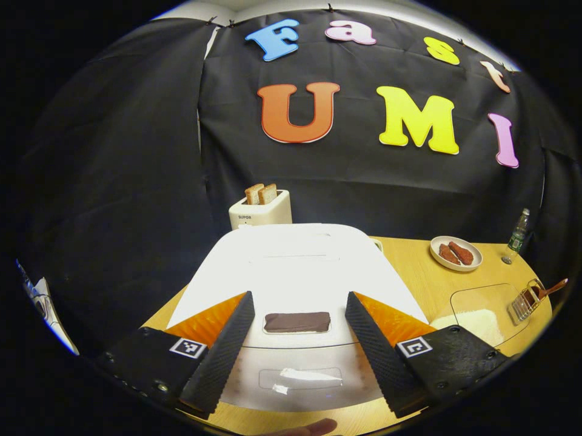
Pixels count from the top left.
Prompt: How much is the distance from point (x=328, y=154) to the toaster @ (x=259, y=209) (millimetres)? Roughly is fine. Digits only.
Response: 380

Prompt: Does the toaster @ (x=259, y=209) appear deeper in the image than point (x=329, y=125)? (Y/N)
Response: N

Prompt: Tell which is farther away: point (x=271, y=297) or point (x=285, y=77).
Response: point (x=285, y=77)

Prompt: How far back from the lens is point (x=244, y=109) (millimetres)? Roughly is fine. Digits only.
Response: 653

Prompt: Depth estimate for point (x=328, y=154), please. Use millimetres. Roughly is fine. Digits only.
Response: 679

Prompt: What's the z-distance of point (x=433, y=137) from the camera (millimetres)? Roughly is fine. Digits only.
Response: 539

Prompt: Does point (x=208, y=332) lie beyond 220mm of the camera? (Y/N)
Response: N

